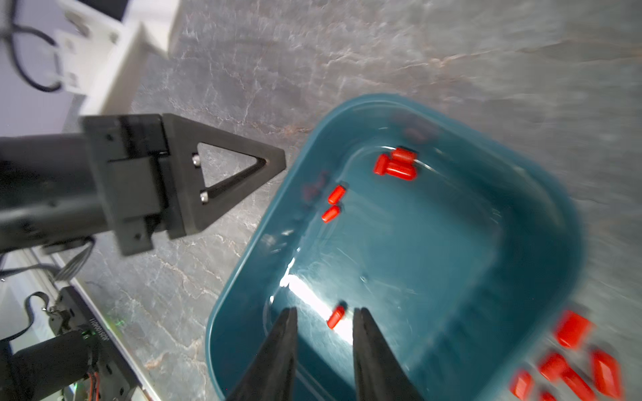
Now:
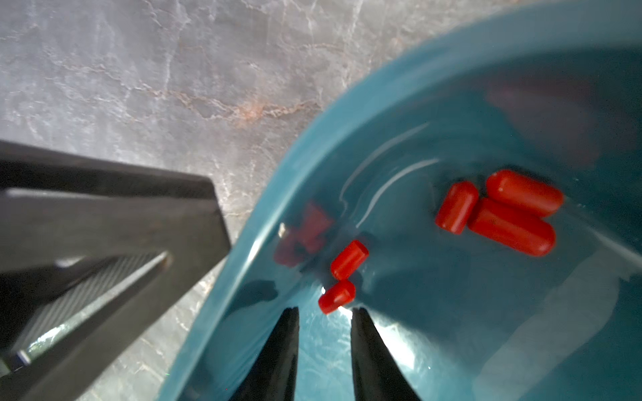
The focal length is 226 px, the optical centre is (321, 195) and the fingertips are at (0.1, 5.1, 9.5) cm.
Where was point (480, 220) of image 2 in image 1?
[388, 168]
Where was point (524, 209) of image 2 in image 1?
[404, 162]
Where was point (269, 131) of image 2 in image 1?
[299, 138]
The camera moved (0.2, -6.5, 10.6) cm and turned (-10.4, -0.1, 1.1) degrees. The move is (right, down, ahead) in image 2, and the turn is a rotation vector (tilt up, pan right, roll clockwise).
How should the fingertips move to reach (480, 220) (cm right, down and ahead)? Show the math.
Match in image 1: (388, 168)
Lens distortion: small
Without the rotation = (388, 168) rotated by (10.4, 0.1, -1.1) degrees = (390, 124)
Disparity in y = 124 - 220 = -96 px
Pixels from centre = 124 - 195 = -71 px
Depth = (focal length * move down - pixels from centre * move ahead) / disparity = (226 * (-6.5) - (-71) * 10.6) / (-96) = (-1469 - (-752.6)) / (-96) = -716.4 / (-96) = 7.5 cm
Right of the camera = (x - centre x) * depth / focal length = (480 - 321) * 7.5 / 226 = 5.3 cm
Down from the camera = (y - centre y) * depth / focal length = (220 - 195) * 7.5 / 226 = 0.8 cm
From the fingertips = (right, down, depth) - fingertips = (5.3, 0.8, 7.5) - (0.1, 5.1, 9.5) = (5.2, -4.3, -2.0) cm
Between the fingers? no
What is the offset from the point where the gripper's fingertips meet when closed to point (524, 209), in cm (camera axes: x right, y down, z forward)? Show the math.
Match in image 1: (404, 162)
Lens distortion: small
Without the rotation = (404, 162) rotated by (10.4, 0.1, -1.1) degrees = (407, 117)
Disparity in x = 407 - 524 = -117 px
Pixels from centre = 407 - 321 = 86 px
Depth = (focal length * move right - pixels from centre * move ahead) / disparity = (226 * 0.2 - 86 * 10.6) / (-117) = (45.2 - 911.6) / (-117) = -866.4 / (-117) = 7.4 cm
Right of the camera = (x - centre x) * depth / focal length = (524 - 321) * 7.4 / 226 = 6.6 cm
Down from the camera = (y - centre y) * depth / focal length = (209 - 195) * 7.4 / 226 = 0.5 cm
From the fingertips = (right, down, depth) - fingertips = (6.6, 0.5, 7.4) - (0.1, 5.1, 9.5) = (6.5, -4.6, -2.1) cm
Between the fingers? no
